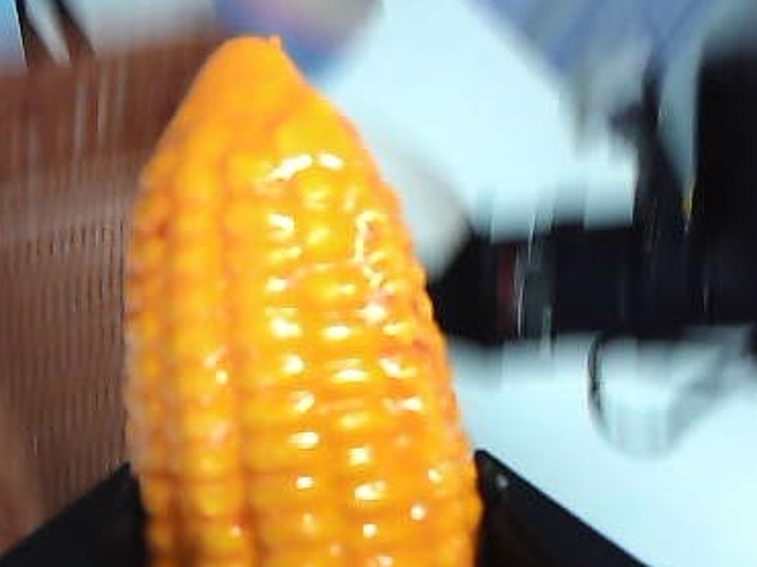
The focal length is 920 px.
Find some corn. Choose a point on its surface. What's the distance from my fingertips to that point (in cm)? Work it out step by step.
Where the fingertips would meet: pixel (312, 484), depth ~ 13.3 cm
Corn: pixel (300, 449), depth ~ 10.3 cm
Forward = object depth - fingertip depth = 10.3 - 13.3 = -3.0 cm
Right of the fingertips ~ -0.1 cm
Down from the fingertips ~ -1.0 cm
Distance = sqrt(forward**2 + right**2 + down**2) = sqrt((-3.0)**2 + (-0.1)**2 + (-1.0)**2) = 3.2 cm
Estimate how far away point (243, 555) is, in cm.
10.2
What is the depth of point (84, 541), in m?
0.10
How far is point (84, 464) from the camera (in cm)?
42.8
